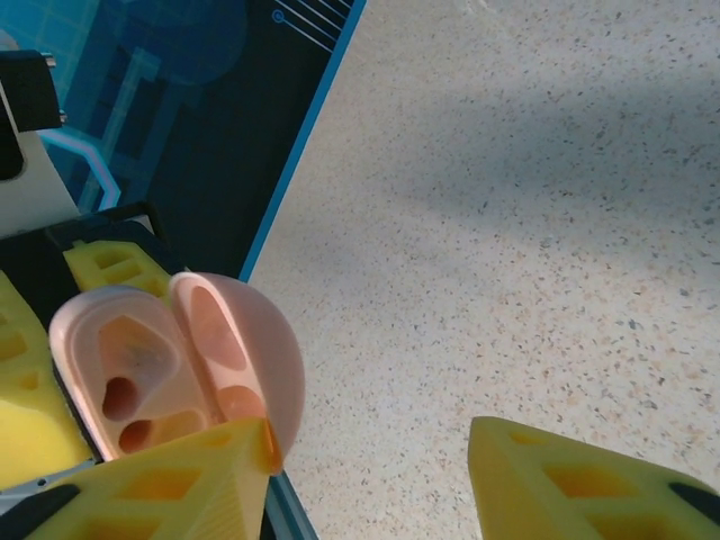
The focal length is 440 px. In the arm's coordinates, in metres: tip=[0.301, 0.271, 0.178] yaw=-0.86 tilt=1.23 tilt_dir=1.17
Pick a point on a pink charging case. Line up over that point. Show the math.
Pink charging case: pixel (153, 374)
Where the gripper would land: (678, 486)
Gap right in the picture ≈ -0.023 m
Gap up in the picture ≈ 0.012 m
Picture right, in the arm's axes = (cos(yaw), sin(yaw)) = (cos(-0.86), sin(-0.86)) = (0.652, -0.758)
Picture up, in the arm's axes = (-sin(yaw), cos(yaw)) = (0.758, 0.652)
Move = gap right × picture right + gap up × picture up = -0.023 × (0.652, -0.758) + 0.012 × (0.758, 0.652) = (-0.006, 0.025) m
New position = tip + move = (0.301, 0.271) + (-0.006, 0.025) = (0.295, 0.296) m
Distance to move = √((-0.006)² + 0.025²) = 0.026 m
Lined up already (within 0.02 m)? 0.026 ≥ 0.02, so no
